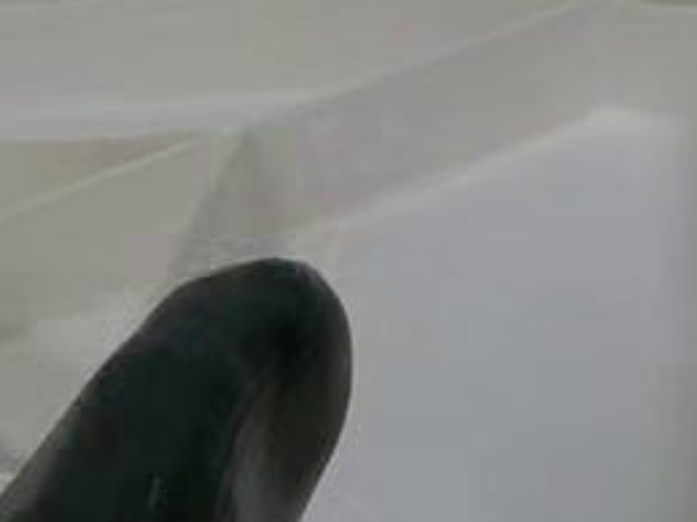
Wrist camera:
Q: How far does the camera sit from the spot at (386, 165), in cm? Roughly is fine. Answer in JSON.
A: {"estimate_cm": 25}
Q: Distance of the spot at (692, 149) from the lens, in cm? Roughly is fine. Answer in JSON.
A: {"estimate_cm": 24}
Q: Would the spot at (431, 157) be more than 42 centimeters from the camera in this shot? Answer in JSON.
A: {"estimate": false}
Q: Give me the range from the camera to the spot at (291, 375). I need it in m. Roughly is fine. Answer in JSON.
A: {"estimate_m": 0.09}
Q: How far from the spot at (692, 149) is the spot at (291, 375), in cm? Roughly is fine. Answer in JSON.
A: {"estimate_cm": 17}
